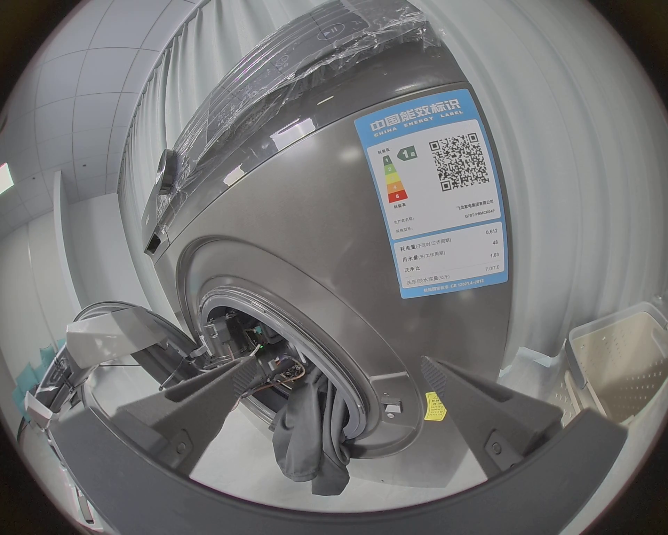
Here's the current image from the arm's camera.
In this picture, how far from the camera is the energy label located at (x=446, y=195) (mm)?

80mm.

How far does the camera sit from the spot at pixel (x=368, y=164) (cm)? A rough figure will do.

9cm.

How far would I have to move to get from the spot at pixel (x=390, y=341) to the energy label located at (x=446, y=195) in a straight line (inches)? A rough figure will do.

4in.

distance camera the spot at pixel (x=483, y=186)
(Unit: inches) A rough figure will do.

3in.

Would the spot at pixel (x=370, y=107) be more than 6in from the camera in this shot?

No.

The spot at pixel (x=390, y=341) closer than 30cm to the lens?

Yes.

